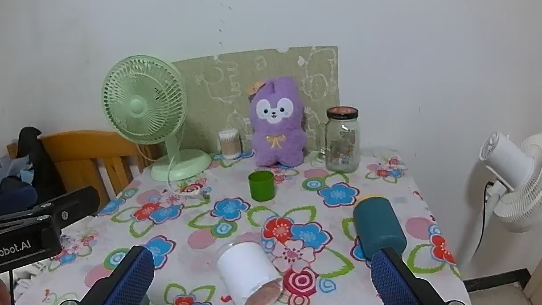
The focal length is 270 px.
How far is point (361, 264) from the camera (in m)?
0.36
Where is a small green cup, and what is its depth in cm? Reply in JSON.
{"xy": [262, 188], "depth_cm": 54.0}
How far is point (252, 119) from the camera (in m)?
0.69
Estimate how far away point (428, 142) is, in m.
0.69
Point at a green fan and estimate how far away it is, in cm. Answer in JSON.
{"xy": [143, 90], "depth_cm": 54.4}
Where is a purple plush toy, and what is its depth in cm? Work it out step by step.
Location: (277, 106)
Opposite edges: (274, 79), (282, 164)
Apparent span = sqrt((282 - 274)^2 + (164 - 79)^2) = 85 px
Real span: about 22.0 cm
Depth = focal length * real span / apparent span = 270 * 22.0 / 85 = 69.9 cm
